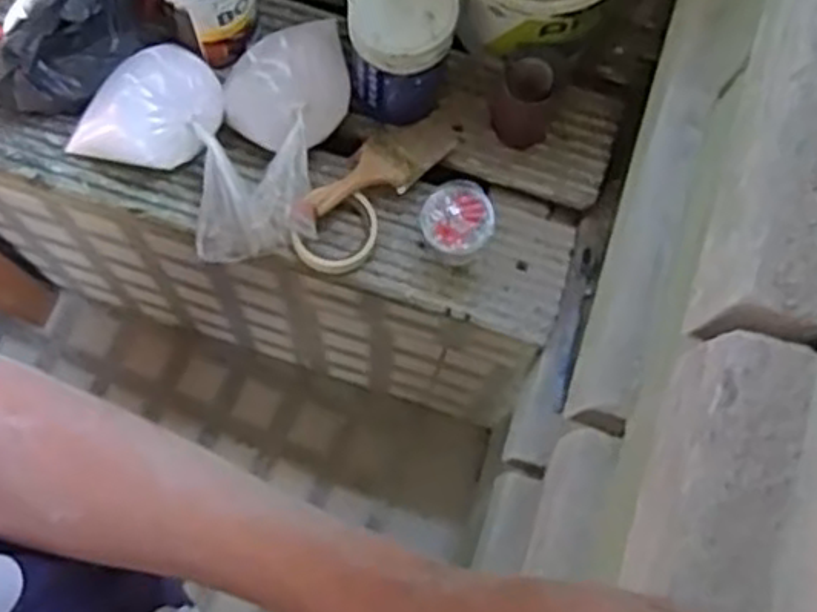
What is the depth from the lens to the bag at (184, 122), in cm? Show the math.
Edges: (113, 71), (312, 234)
Actual size parallel to the image plane ≈ 28.0 cm
Size in pixels = √((312 − 113)² + (234 − 71)²) = 257 px
Focal length ≈ 940 px
Depth = focal length × actual size ÷ size in pixels = 940 × 28.0 ÷ 257 = 102.4 cm
